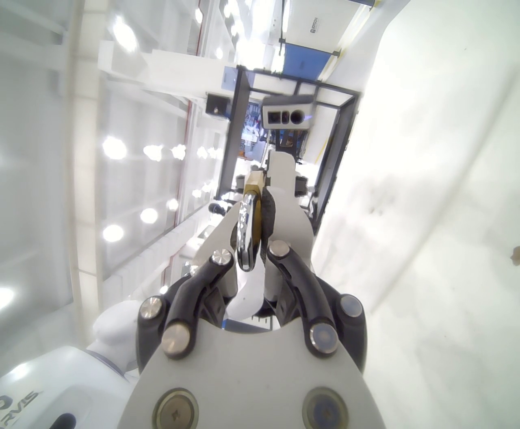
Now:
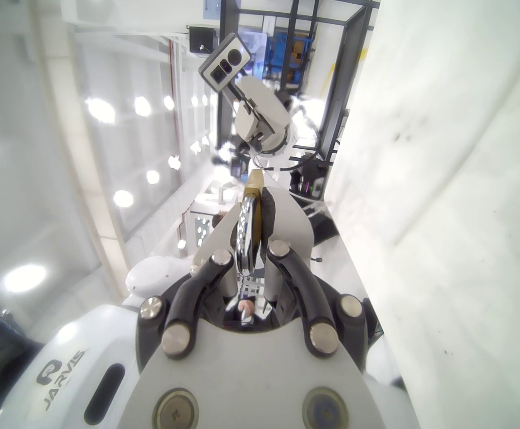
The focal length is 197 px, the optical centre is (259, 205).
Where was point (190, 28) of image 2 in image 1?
[208, 94]
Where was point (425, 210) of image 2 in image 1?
[395, 281]
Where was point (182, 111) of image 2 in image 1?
[189, 159]
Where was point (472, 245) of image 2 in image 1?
[434, 320]
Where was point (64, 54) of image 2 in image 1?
[92, 96]
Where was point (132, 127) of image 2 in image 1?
[139, 167]
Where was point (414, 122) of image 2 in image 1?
[385, 199]
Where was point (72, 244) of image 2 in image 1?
[48, 274]
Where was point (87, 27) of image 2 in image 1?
[119, 78]
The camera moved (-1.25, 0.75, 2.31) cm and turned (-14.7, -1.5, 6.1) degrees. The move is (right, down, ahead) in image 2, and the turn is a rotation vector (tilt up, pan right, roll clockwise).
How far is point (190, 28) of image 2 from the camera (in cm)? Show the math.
Match in image 1: (208, 94)
Lens distortion: too large to triangulate
Depth by eye ≈ 213.6 cm
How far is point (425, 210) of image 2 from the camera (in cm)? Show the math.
Match in image 1: (395, 281)
Lens distortion: too large to triangulate
Depth by eye ≈ 21.3 cm
